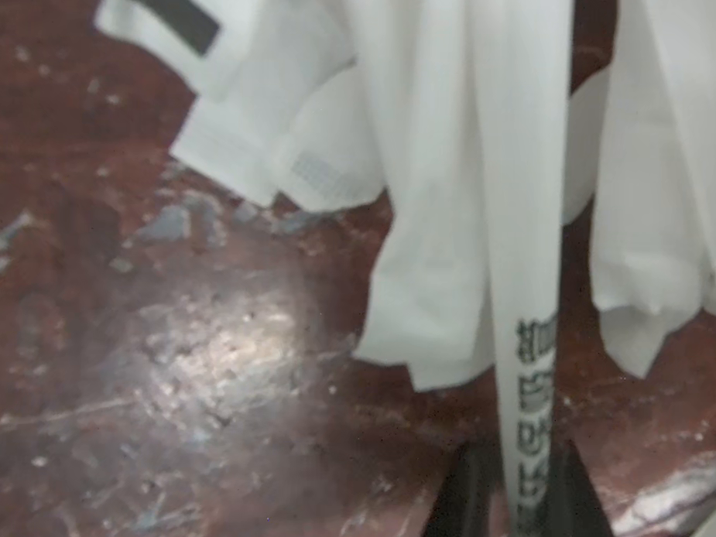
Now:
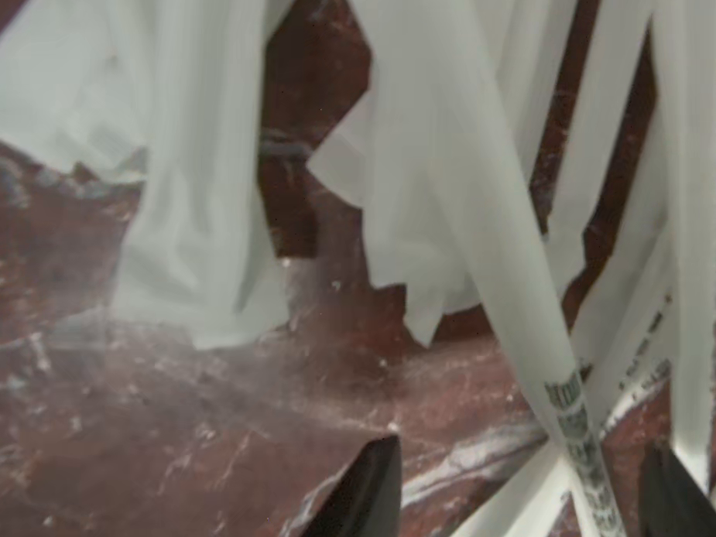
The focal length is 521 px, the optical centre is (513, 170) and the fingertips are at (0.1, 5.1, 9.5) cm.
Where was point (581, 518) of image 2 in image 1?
out of view
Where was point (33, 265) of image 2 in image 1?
[226, 306]
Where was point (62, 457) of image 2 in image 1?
[238, 517]
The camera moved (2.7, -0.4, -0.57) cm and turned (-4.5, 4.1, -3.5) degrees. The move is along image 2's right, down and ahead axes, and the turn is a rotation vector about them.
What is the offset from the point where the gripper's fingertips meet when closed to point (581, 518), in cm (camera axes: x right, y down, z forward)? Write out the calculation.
Match in image 1: out of view, so can't triangulate
Depth by eye: about 10.7 cm
Right of the camera: about 1.4 cm
Down from the camera: about 6.7 cm
From the fingertips = (right, down, depth) - fingertips = (1.4, 6.7, 10.7) - (0.1, 5.1, 9.5) = (1.3, 1.6, 1.2) cm
Between the fingers? no
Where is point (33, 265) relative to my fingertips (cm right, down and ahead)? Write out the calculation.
Match in image 1: (226, 306)
Lens distortion: small
Corrected for the turn = (226, 306) rotated by (4.5, -4.1, 3.5) degrees = (174, 249)
Disparity in x = 174 - 33 = 141 px
Pixels from centre = 174 - 513 = -339 px
Depth = (focal length * move right - pixels from centre * move ahead) / disparity = (521 * 2.7 - (-339) * (-0.57)) / 141 = (1406.7 - 193.23) / 141 = 1213.47 / 141 = 8.6 cm
Right of the camera = (x - centre x) * depth / focal length = (33 - 513) * 8.6 / 521 = -7.9 cm
Down from the camera = (y - centre y) * depth / focal length = (265 - 170) * 8.6 / 521 = 1.6 cm
From the fingertips = (right, down, depth) - fingertips = (-7.9, 1.6, 8.6) - (0.1, 5.1, 9.5) = (-8.0, -3.5, -0.9) cm
Between the fingers? no
